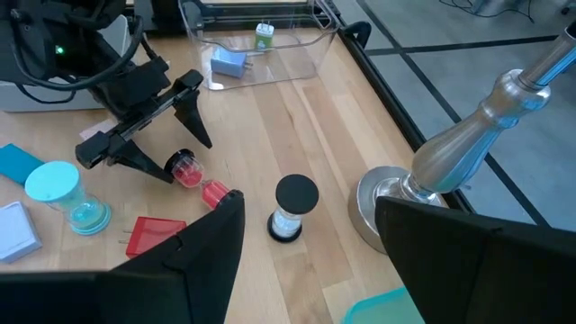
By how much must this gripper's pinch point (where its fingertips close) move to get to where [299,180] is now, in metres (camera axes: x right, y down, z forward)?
(0.003, 0.003, 0.214)

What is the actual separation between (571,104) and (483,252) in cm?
306.3

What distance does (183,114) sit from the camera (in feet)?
1.32

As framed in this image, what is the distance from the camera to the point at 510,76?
9.26 inches

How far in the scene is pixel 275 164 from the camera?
0.45 metres

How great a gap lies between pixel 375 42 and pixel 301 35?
186.7 centimetres

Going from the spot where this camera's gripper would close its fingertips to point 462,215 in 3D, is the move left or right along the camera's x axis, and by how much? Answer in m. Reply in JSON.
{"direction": "right", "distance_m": 0.036}

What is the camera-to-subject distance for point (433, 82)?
209.6 cm

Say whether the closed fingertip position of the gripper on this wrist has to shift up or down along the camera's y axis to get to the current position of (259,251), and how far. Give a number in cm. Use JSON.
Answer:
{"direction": "down", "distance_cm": 9.6}

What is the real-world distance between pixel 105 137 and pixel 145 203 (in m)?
0.11

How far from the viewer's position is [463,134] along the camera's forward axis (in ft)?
0.91

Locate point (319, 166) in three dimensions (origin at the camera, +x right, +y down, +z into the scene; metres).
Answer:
(0.051, 0.008, 0.461)

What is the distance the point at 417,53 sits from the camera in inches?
89.69

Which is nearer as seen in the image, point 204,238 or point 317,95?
point 204,238

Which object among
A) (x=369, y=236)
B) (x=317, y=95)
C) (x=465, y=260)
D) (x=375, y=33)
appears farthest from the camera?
(x=375, y=33)

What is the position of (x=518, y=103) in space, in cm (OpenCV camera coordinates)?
(18.5, -4.6, 23.0)

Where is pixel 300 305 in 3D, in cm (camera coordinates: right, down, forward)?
(1.6, 17.0, 34.3)

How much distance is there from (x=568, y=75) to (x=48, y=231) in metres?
3.50

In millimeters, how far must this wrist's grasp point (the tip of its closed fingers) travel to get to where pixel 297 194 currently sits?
204

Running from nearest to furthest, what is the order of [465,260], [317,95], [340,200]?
[465,260]
[340,200]
[317,95]

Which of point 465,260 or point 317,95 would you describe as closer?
point 465,260

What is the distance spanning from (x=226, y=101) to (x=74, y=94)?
0.22 m

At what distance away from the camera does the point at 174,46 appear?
56.4 centimetres

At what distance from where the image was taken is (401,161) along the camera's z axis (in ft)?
1.61

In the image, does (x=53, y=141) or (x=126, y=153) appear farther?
(x=53, y=141)

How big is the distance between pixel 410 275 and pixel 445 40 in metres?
2.93

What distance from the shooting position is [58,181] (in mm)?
282
